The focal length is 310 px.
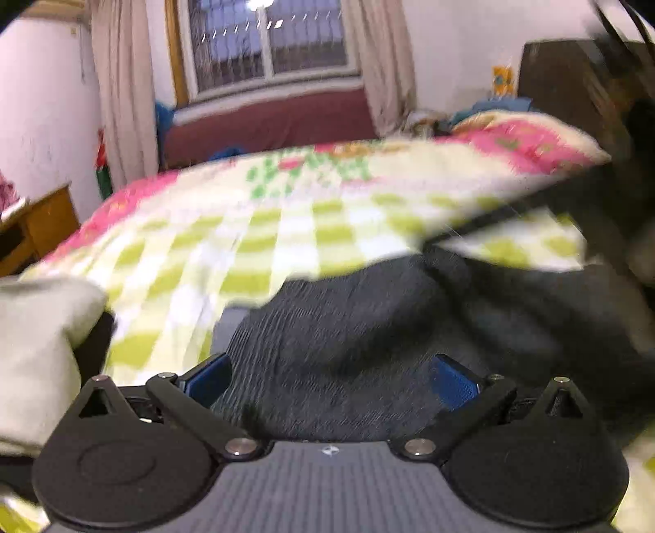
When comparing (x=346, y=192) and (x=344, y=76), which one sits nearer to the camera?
(x=346, y=192)

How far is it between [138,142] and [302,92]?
1.309 m

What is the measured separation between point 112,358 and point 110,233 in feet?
1.444

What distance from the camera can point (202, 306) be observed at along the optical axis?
0.291 meters

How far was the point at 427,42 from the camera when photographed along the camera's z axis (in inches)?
68.45

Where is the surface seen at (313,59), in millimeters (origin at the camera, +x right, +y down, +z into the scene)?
(-118, -1791, 1936)

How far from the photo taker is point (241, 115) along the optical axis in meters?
1.907

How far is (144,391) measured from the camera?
83mm

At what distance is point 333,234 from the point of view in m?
0.441

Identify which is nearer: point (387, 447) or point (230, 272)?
point (387, 447)

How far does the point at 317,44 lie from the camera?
6.144 ft

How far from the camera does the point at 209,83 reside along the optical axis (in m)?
1.978

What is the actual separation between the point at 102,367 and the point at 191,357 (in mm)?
100

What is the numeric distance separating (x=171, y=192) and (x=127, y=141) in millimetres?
1587

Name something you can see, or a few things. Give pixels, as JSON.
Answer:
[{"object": "pale folded garment", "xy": [37, 349]}]

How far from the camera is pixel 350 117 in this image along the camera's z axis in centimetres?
196.3

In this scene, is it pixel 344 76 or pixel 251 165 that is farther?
pixel 344 76

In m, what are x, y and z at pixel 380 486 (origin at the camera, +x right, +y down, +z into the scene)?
(0.010, 0.038, 0.048)
